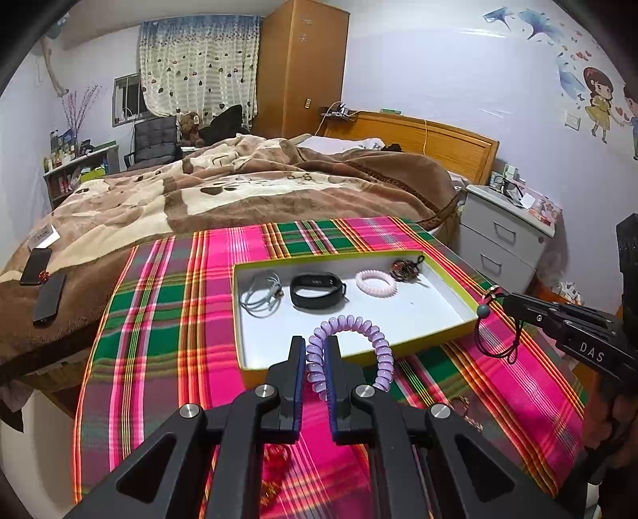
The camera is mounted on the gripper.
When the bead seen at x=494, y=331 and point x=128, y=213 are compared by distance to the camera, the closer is the bead seen at x=494, y=331.
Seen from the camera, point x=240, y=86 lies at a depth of 188.5 centimeters.
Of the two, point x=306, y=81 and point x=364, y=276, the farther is point x=306, y=81.
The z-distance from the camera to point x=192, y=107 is 178.7 centimeters.
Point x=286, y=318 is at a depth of 26.6 centimeters.
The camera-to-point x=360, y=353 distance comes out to 19.7 centimeters.
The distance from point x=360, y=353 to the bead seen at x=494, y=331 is 22.6 centimeters.
